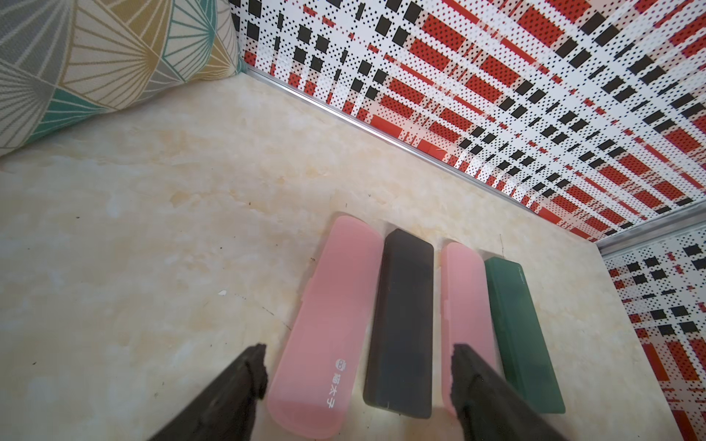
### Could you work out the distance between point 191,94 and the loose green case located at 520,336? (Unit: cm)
55.1

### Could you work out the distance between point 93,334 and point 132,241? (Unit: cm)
7.6

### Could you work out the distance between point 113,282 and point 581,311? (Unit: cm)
70.2

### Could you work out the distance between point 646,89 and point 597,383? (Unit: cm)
44.7

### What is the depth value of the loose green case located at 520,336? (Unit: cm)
35.2

